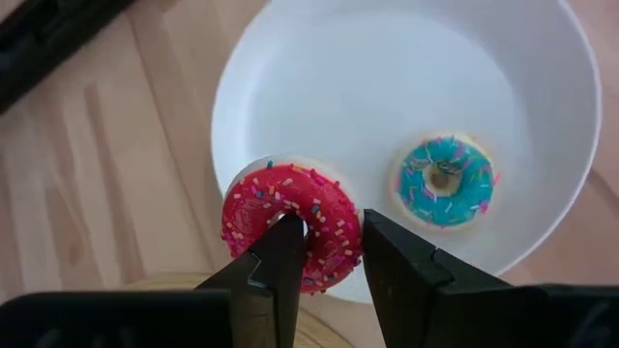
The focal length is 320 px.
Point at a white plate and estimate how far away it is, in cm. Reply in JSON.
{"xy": [319, 86], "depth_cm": 19.9}
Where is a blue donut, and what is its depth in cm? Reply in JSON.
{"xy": [445, 182], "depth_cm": 15.3}
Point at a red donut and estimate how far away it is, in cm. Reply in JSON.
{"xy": [332, 226], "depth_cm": 9.5}
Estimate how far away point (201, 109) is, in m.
0.233
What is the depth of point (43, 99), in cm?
30.4
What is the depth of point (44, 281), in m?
0.263
